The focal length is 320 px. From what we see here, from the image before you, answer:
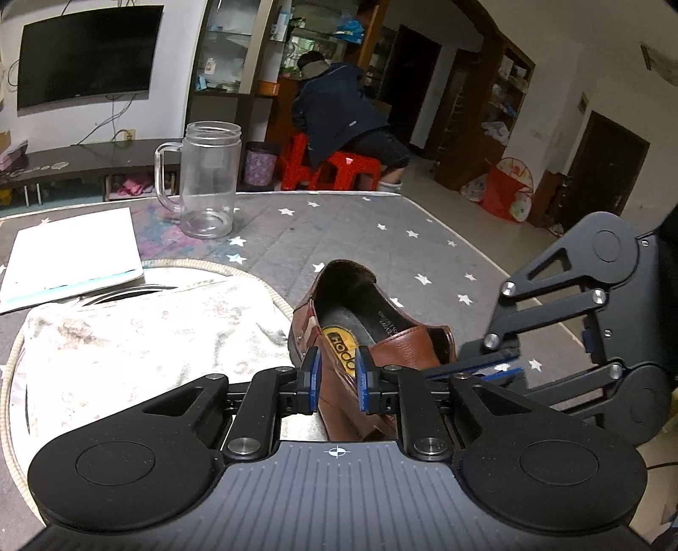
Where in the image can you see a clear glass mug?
(208, 182)

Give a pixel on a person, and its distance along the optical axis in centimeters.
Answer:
(339, 110), 166.1 centimeters

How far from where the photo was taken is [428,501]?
41mm

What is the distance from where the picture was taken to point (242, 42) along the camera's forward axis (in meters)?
1.428

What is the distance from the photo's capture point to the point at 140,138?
1.720 m

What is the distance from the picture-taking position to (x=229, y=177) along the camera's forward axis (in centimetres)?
37.0

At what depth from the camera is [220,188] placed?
365 millimetres

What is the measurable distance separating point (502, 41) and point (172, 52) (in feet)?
11.239

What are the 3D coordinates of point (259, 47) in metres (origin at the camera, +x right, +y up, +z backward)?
(-0.443, 1.333, -1.432)

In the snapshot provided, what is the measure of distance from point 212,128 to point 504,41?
12.906ft

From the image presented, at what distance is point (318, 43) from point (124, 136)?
1598 mm

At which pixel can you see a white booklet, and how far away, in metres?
(72, 259), 0.276 metres

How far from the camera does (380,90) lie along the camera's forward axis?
3.652 metres

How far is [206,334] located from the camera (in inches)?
10.53

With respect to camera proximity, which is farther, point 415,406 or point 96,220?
point 96,220

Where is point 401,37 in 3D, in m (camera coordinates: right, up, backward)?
(0.866, 3.216, -3.276)

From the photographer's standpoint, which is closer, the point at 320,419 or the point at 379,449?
the point at 379,449

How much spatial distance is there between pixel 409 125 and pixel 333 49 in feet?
7.507

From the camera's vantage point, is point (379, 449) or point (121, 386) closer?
point (379, 449)

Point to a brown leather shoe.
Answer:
(382, 335)

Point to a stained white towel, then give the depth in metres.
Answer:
(140,335), 0.243 metres

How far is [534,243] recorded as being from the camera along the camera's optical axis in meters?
2.952
